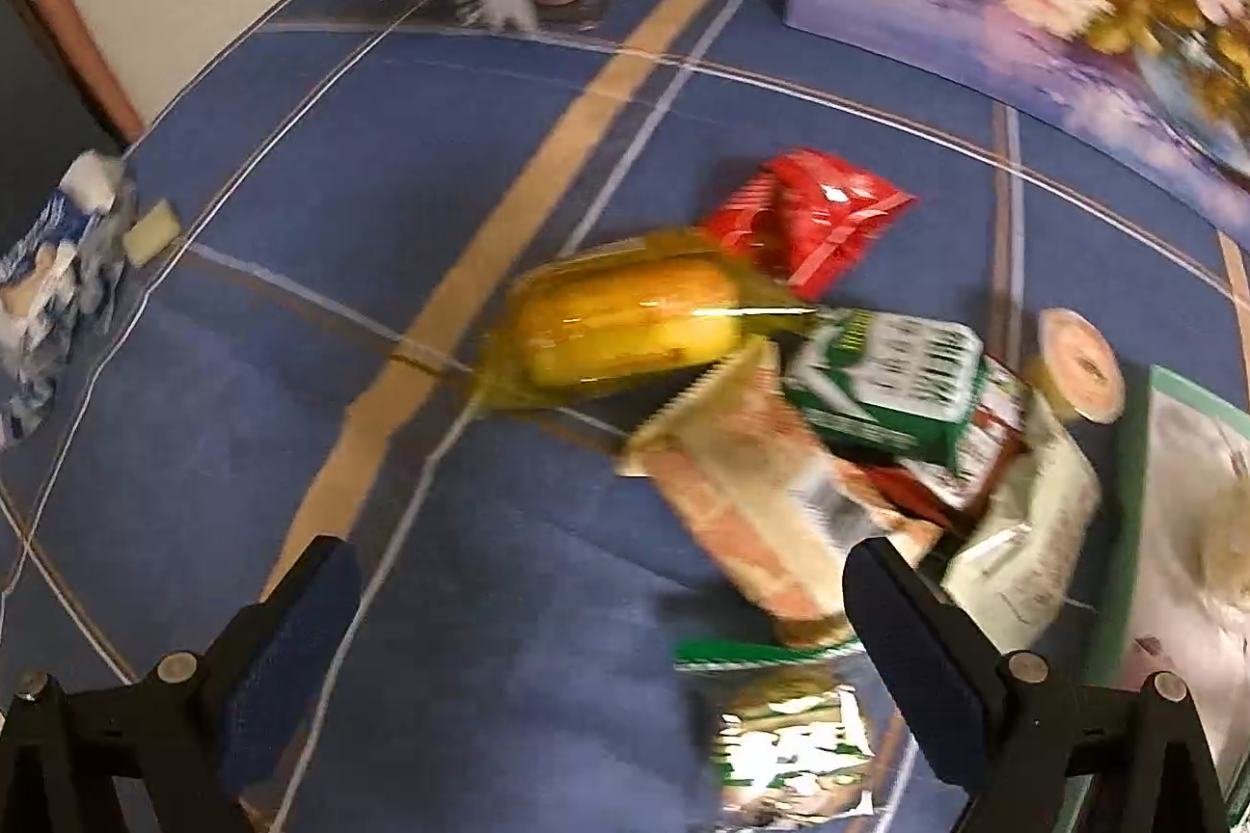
the yellow sweet at [666, 315]_width	3.5 cm
camera proximity the red packet at [805, 219] vs the beige biscuit packet at [779, 511]	The beige biscuit packet
length (the yellow sweet at [666, 315])	7.4 cm
the yellow sweet at [666, 315] depth estimate	18.8 cm
